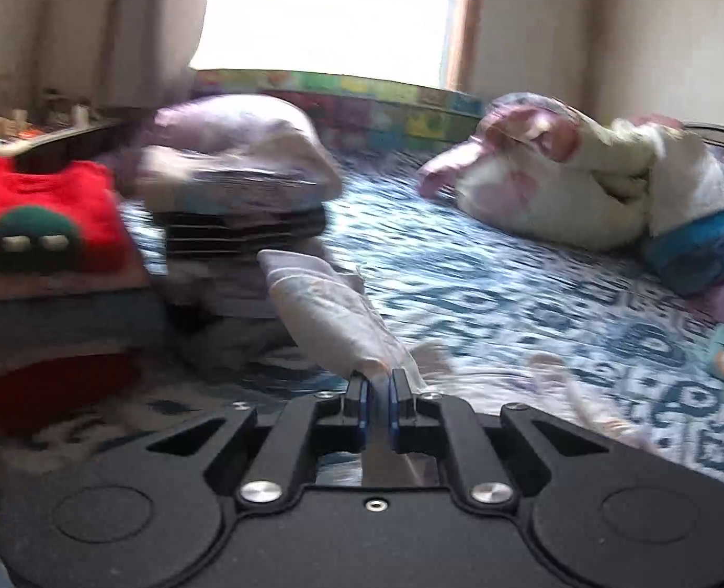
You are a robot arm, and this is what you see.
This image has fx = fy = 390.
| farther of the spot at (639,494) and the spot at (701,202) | spot at (701,202) |
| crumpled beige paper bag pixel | can't see any crumpled beige paper bag |
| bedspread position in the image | (480,296) |
